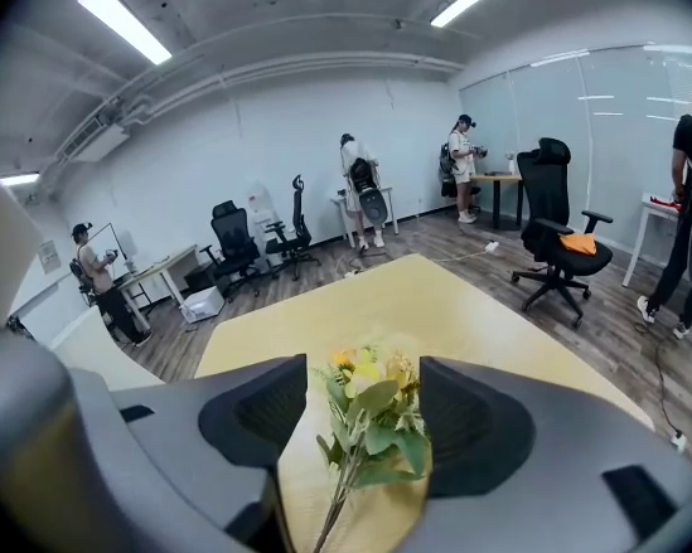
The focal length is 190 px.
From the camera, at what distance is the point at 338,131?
109.09 inches

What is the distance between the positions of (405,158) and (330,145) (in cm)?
145.2

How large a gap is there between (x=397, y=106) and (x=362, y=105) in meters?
0.71

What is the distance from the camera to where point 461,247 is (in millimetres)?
2143

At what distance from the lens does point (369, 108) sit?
2.70m

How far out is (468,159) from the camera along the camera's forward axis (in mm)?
2366

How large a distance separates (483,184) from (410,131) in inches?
72.31

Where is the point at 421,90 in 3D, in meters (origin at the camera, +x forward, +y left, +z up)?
(2.645, -1.468, 3.711)

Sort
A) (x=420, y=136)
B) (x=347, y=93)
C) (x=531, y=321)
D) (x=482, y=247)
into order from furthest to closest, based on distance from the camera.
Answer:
(x=420, y=136), (x=347, y=93), (x=482, y=247), (x=531, y=321)

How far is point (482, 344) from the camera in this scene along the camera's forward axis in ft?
0.84

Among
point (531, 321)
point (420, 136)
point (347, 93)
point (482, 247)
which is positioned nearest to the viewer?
point (531, 321)

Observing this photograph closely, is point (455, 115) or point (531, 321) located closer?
point (531, 321)

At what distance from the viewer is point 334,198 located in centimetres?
300.9

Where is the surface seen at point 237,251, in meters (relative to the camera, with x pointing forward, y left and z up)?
(2.567, 1.572, 0.347)

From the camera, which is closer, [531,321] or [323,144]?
[531,321]

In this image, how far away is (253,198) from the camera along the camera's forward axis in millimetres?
2713

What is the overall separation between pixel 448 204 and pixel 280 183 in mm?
3486

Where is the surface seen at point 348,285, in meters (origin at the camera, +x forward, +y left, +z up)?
(0.500, -0.006, -0.023)

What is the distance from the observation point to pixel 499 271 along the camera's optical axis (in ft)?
5.08

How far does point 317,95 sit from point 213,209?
99.07 inches

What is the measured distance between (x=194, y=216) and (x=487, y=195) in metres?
5.49

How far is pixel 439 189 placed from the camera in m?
3.56

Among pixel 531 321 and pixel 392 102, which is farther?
pixel 392 102
